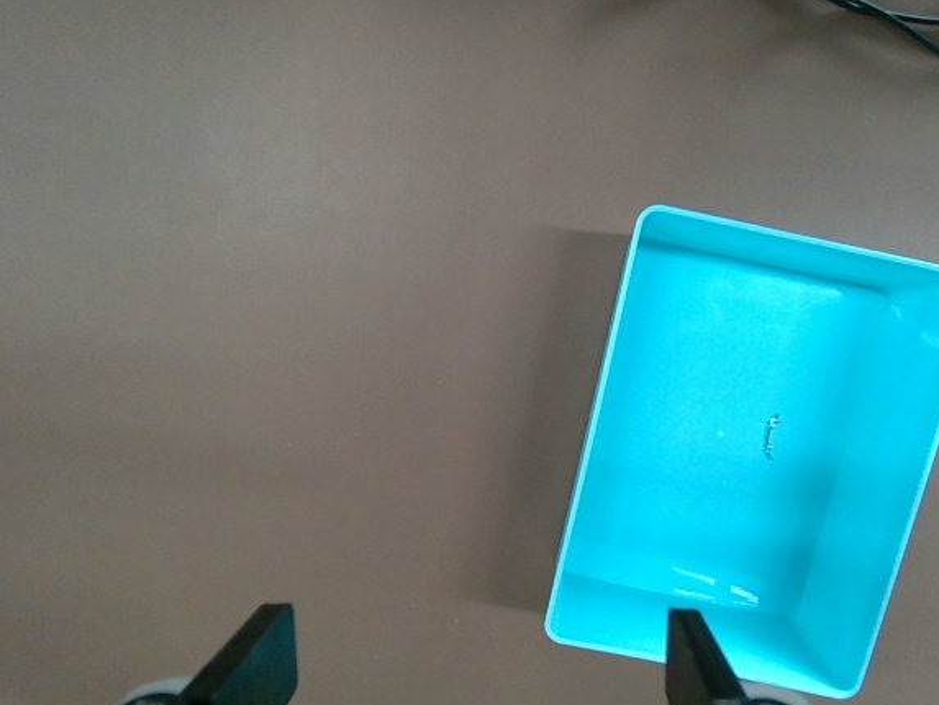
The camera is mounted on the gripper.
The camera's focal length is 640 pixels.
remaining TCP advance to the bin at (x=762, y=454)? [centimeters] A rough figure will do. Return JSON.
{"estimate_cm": 38}
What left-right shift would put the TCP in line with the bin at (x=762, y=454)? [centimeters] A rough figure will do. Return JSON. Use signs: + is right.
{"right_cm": 22}
